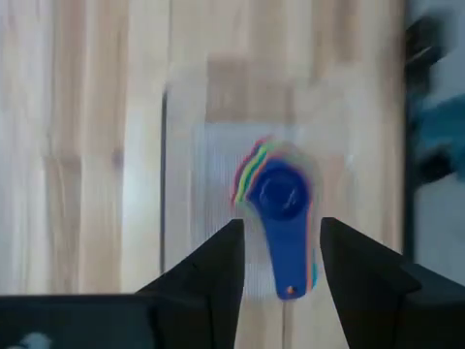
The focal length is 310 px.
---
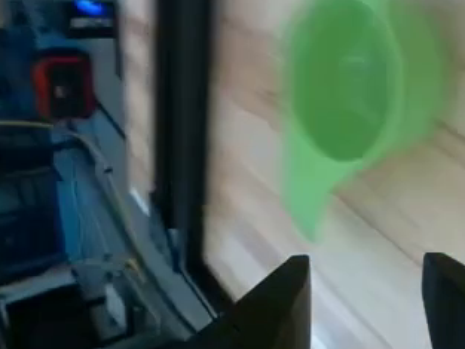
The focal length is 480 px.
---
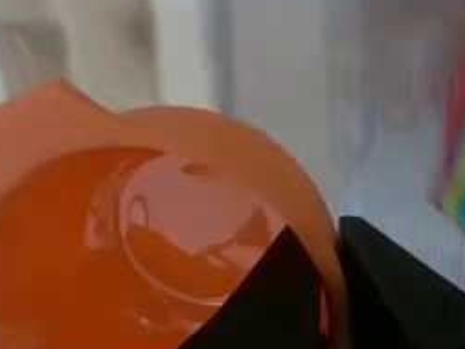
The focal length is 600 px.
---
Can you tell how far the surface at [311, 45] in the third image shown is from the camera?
About 24.2 cm.
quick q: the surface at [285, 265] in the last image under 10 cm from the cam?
Yes
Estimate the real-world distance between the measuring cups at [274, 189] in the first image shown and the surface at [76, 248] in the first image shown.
Roughly 22.1 cm.
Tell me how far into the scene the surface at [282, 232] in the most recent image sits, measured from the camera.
Estimated at 9.8 cm.
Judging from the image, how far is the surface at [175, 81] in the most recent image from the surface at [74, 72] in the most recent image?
It comes to 4.9 cm.
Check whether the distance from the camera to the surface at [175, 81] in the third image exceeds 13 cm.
Yes
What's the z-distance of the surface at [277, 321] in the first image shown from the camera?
Looks like 34.9 cm.
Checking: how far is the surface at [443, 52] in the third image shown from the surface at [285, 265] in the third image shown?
I'd say 17.5 cm.
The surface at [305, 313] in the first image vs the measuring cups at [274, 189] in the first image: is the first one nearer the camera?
No
